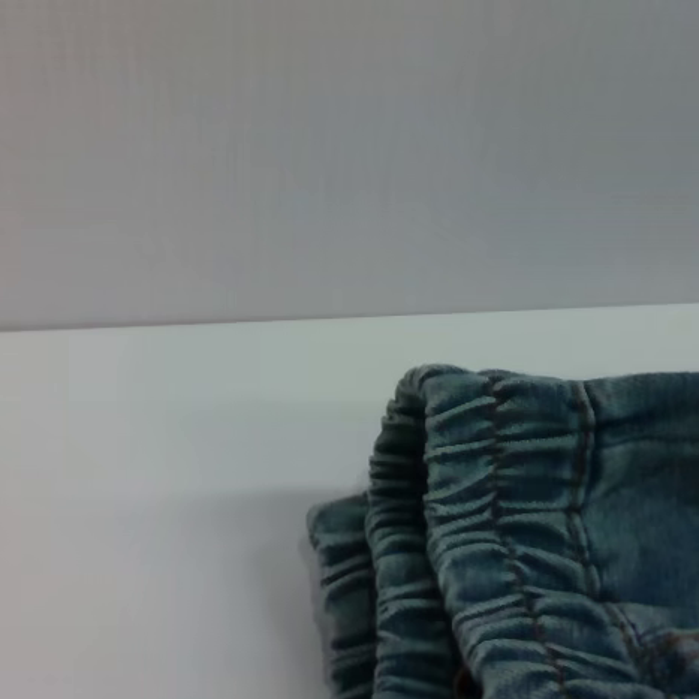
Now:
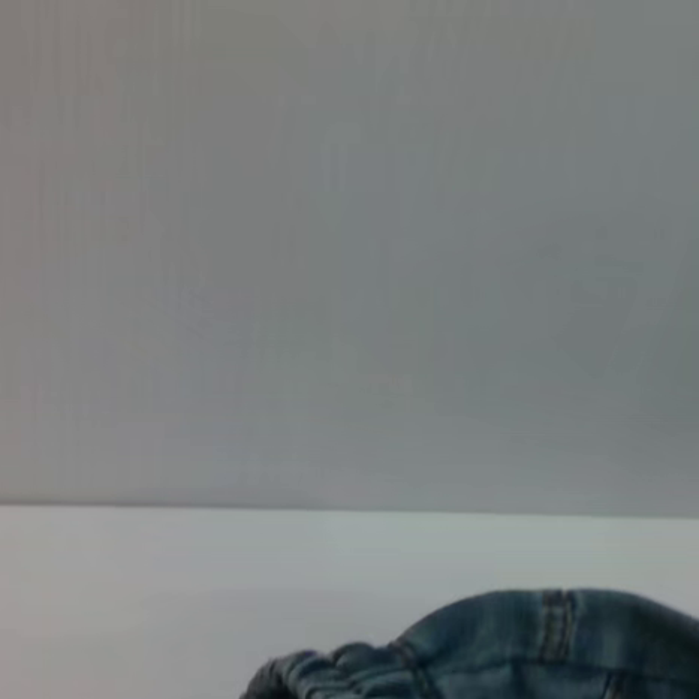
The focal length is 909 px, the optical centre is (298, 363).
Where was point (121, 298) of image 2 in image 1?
[53, 33]
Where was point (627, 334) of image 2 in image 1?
out of view
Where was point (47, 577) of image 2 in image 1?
[8, 417]
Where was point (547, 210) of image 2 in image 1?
out of view
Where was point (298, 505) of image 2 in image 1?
[319, 313]
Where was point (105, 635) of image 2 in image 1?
[85, 483]
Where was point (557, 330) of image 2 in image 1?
[657, 44]
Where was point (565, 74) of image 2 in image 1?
out of view
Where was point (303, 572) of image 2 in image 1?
[330, 393]
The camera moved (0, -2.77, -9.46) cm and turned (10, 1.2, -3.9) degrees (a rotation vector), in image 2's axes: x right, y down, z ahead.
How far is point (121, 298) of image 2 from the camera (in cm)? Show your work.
In image 1: (53, 33)
Lens distortion: small
Without the rotation = (53, 33) rotated by (-10, -1.2, 3.9) degrees = (61, 187)
Disparity in y = 187 − 298 = -111 px
Pixels from centre = 187 − 363 = -176 px
Depth = (focal length × move down − pixels from centre × move ahead) / disparity = (909 × (-2.77) − (-176) × (-9.46)) / (-111) = (-2517.93 − 1664.96) / (-111) = -4182.89 / (-111) = 37.7 cm
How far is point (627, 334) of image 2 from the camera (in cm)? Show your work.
In image 1: out of view, so can't triangulate
Depth ≈ 41.9 cm
